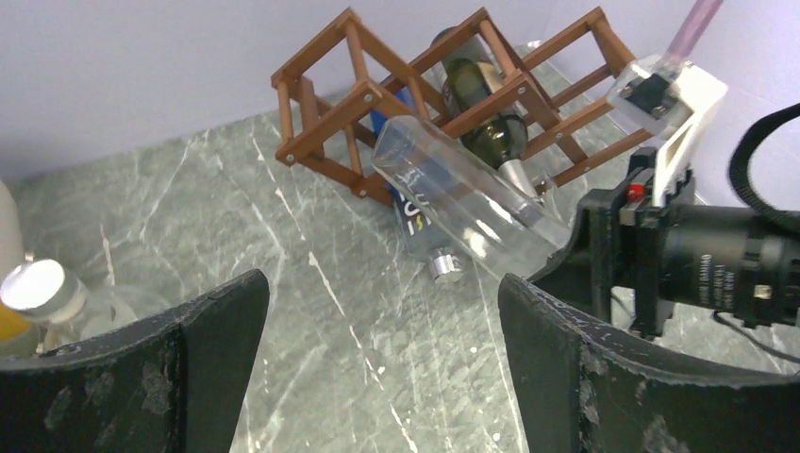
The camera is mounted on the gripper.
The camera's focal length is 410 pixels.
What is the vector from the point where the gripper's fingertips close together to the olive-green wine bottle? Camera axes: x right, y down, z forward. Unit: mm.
(92, -195, 333)
